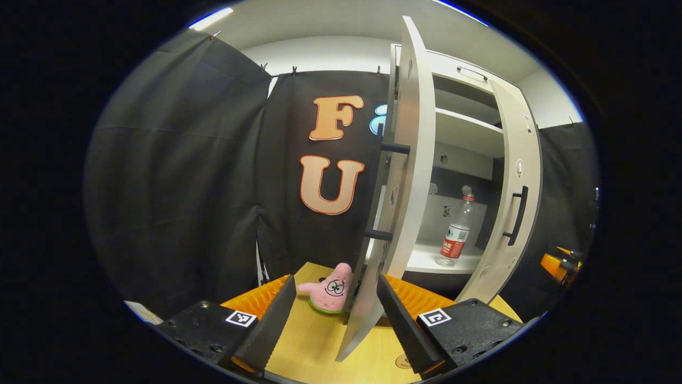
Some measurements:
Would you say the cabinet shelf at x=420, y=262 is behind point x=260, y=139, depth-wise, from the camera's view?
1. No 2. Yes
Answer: 1
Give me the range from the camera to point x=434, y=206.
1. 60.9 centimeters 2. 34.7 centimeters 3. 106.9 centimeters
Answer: 1
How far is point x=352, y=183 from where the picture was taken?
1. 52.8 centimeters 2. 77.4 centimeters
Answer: 2
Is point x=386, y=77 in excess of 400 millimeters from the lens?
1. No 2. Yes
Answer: 2
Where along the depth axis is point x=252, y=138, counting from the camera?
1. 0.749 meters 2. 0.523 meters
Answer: 1
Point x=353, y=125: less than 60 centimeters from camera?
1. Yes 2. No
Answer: 2
